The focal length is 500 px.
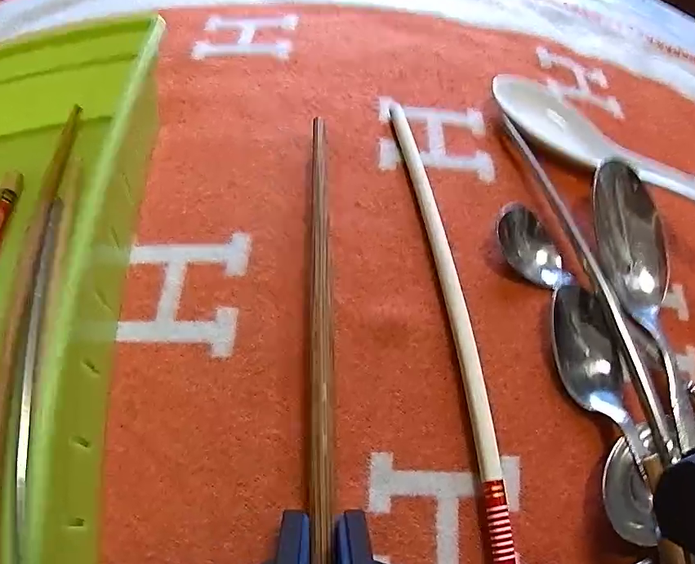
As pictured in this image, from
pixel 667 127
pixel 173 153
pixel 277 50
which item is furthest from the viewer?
pixel 667 127

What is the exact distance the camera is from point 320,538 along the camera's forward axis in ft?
0.378

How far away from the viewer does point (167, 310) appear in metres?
0.150

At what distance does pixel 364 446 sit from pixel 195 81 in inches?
6.79

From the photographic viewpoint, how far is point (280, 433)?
0.134m

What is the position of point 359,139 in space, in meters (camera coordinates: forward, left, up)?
(0.196, -0.005, 0.057)

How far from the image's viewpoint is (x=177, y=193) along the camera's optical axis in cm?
17.4

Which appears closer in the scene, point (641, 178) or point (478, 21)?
point (641, 178)

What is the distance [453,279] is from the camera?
161 mm

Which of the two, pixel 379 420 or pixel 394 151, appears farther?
pixel 394 151

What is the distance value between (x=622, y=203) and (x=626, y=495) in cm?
10.8

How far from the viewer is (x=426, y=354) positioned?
0.152m

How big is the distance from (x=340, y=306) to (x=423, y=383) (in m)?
0.035

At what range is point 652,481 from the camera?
4.92 inches

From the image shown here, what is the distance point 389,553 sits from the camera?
0.395 ft

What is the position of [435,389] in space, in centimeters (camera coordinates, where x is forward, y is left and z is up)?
(14.6, -2.7, -3.1)

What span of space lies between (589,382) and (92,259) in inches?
5.90

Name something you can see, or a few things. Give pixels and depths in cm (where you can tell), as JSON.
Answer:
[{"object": "orange cloth", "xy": [233, 436], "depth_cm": 13.3}, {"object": "white chopstick", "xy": [450, 305], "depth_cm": 15.7}, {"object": "green tray", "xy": [143, 93]}, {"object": "dark wooden chopstick", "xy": [319, 338], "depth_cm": 14.8}]
